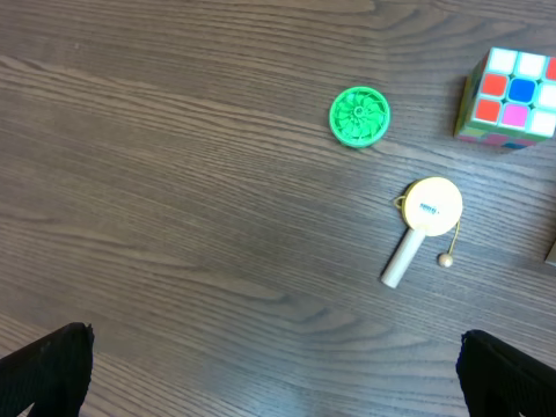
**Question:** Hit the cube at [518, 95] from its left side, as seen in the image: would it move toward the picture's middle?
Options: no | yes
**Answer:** no

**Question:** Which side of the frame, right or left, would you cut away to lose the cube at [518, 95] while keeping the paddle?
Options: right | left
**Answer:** right

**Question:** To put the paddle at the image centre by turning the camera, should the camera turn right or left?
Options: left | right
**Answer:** right

